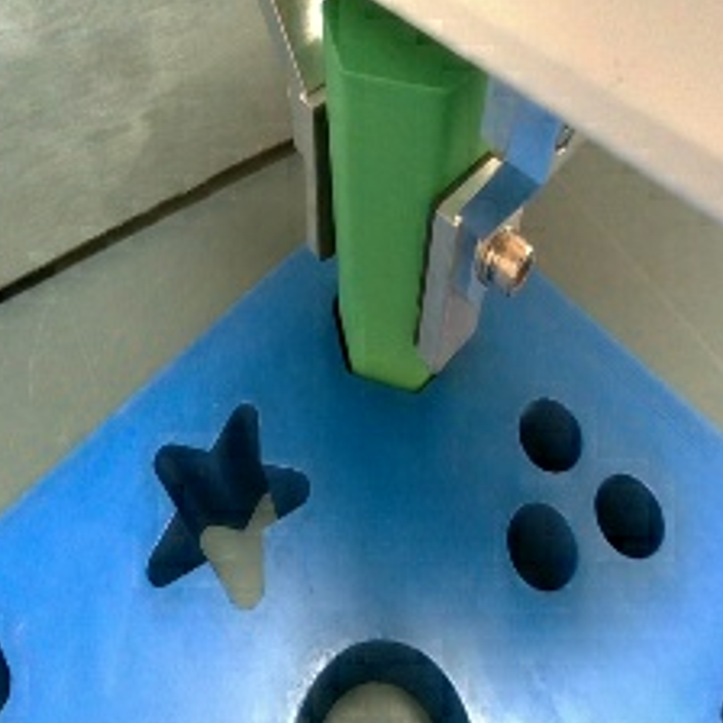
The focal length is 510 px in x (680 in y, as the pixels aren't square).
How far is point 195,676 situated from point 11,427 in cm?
13.8

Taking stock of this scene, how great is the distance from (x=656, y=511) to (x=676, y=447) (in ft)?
0.06

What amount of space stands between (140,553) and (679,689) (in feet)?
0.46

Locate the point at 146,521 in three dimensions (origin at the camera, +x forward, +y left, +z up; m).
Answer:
(0.141, 0.061, -0.034)

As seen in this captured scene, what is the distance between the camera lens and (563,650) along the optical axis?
125 mm

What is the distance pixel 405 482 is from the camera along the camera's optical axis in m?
0.15

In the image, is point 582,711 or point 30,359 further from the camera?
point 30,359

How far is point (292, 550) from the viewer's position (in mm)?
137

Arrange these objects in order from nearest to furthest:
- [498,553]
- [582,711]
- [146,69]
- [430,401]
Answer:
[582,711] < [498,553] < [430,401] < [146,69]

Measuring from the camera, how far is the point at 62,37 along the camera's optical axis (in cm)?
22.6

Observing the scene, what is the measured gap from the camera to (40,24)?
0.22 meters

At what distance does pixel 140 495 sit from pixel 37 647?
0.122 feet

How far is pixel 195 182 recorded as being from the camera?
0.26 m

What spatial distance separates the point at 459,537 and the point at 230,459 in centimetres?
7.4

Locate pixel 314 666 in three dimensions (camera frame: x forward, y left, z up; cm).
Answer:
(12.4, 1.2, -5.7)

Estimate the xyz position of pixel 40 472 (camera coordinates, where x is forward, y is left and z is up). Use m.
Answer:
(0.196, 0.127, -0.033)

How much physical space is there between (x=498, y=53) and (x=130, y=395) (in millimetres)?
187

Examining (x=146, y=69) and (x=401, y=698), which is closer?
(x=401, y=698)

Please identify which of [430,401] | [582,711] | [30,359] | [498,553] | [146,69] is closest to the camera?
[582,711]

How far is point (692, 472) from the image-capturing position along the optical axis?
147mm

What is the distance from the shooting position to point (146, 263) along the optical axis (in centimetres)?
24.4

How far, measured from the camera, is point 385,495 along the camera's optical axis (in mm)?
144

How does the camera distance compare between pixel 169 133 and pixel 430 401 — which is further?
pixel 169 133
